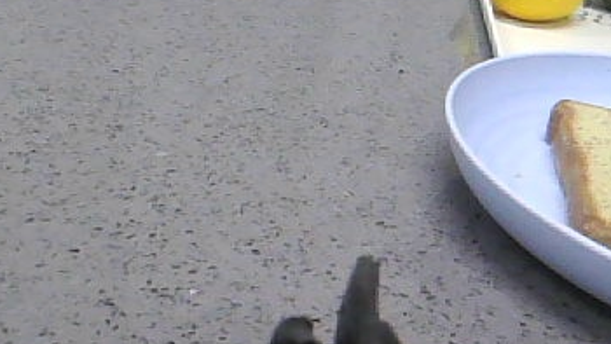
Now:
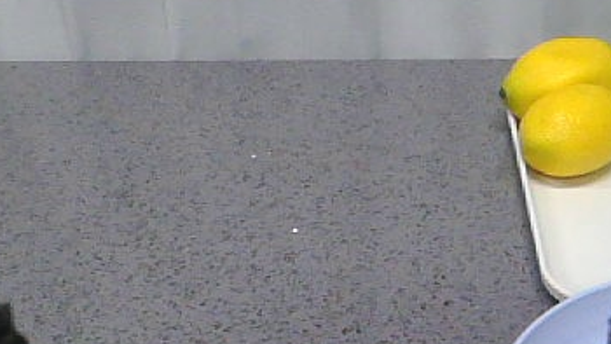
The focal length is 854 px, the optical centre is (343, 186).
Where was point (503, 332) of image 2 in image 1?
hidden
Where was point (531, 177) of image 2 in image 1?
[493, 10]
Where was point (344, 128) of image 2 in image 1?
out of view
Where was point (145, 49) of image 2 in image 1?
out of view
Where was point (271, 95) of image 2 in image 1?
out of view
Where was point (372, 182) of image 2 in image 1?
out of view
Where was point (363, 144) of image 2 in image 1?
out of view
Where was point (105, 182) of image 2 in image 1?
out of view
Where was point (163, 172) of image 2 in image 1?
out of view
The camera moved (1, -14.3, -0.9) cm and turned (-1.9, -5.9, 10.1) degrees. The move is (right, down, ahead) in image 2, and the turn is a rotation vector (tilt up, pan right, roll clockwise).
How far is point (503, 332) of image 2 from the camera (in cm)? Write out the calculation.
Same point in image 1: hidden, so can't triangulate
Estimated depth ≈ 42.5 cm
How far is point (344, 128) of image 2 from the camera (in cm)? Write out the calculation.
Same point in image 1: out of view, so can't triangulate
Estimated depth ≈ 63.1 cm
